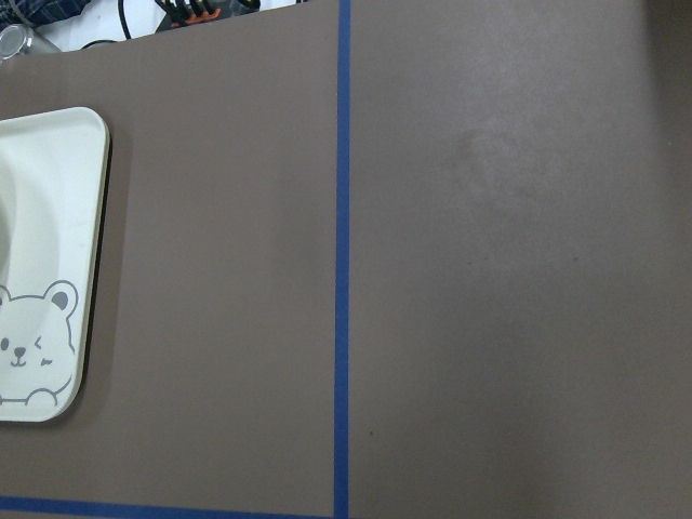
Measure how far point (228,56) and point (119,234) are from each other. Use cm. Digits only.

18.0

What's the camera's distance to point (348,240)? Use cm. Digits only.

36.8

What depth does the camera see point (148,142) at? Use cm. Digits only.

43.8

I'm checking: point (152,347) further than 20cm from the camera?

Yes

